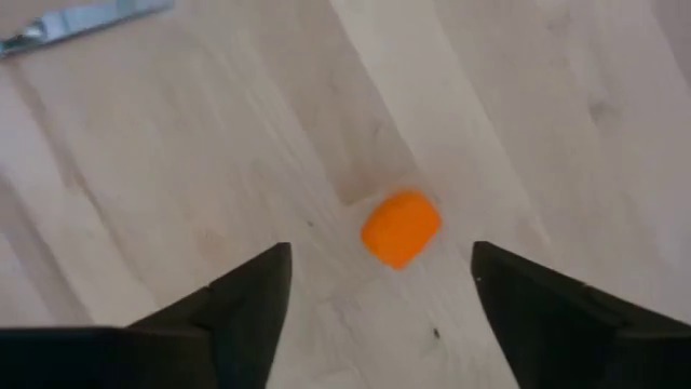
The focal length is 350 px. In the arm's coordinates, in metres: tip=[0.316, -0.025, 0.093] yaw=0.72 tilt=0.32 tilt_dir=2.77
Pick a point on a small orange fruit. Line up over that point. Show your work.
Small orange fruit: at (404, 223)
Going straight down, the gripper lands at: (389, 223)
Offset right in the picture ≈ 0.008 m
Offset up in the picture ≈ 0.000 m
Picture right, in the arm's axes = (cos(yaw), sin(yaw)) = (cos(0.72), sin(0.72)) = (0.752, 0.659)
Picture up, in the arm's axes = (-sin(yaw), cos(yaw)) = (-0.659, 0.752)
Move = offset right * picture right + offset up * picture up = 0.008 * (0.752, 0.659) + 0.000 * (-0.659, 0.752) = (0.006, 0.005) m
New position = tip + move = (0.316, -0.025) + (0.006, 0.005) = (0.322, -0.020) m
Distance to move = sqrt(0.006^2 + 0.005^2) = 0.008 m
Lined up already (within 0.02 m)? 0.008 < 0.02, so yes
